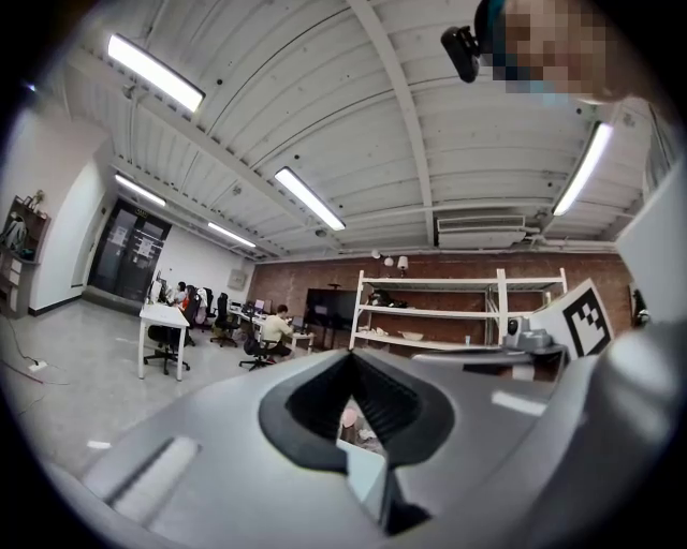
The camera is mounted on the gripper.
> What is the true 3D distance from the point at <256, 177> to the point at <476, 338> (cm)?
394.8 cm
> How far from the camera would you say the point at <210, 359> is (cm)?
209.5 cm
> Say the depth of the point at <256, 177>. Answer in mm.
1861 mm
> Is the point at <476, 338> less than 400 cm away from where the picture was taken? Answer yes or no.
yes
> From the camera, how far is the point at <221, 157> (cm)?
141.2 cm
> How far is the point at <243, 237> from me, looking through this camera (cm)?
333.0 cm
